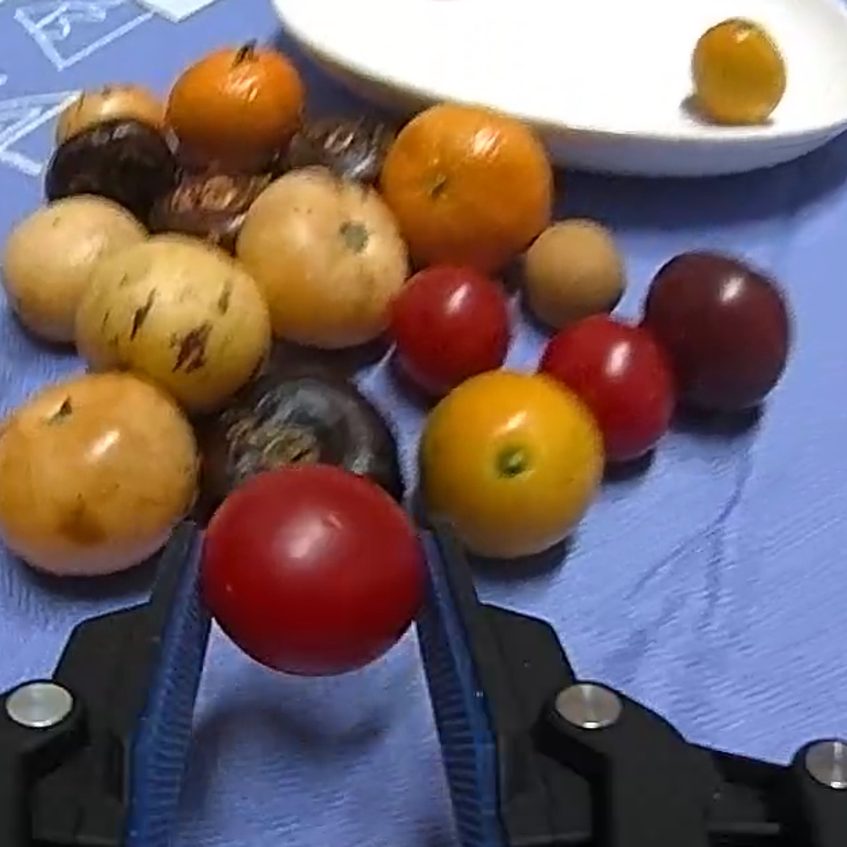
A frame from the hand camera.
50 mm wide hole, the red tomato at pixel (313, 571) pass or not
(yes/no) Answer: Yes.
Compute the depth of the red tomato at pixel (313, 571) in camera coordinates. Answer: 102 mm.
